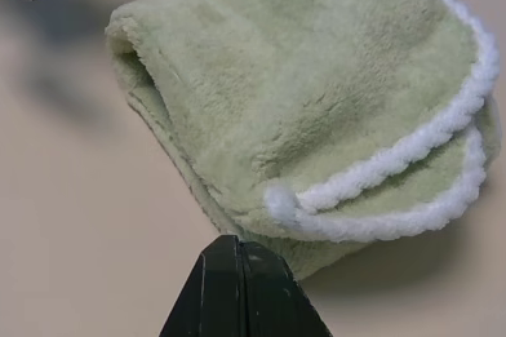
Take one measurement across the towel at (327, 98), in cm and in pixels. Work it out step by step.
Actual size ≈ 13.6 cm
Opposite edges: (170, 155), (493, 39)
Size in pixels = √((493 - 170)² + (155 - 39)²) = 343 px
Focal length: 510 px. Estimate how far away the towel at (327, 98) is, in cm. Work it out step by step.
Depth = focal length · actual size / size in pixels = 510 · 13.6 / 343 = 20.2 cm
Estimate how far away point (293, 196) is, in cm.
16.9
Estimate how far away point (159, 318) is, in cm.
18.3
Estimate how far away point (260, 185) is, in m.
0.172
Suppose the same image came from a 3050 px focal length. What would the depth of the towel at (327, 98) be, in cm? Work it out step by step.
Depth = focal length · actual size / size in pixels = 3050 · 13.6 / 343 = 120.9 cm
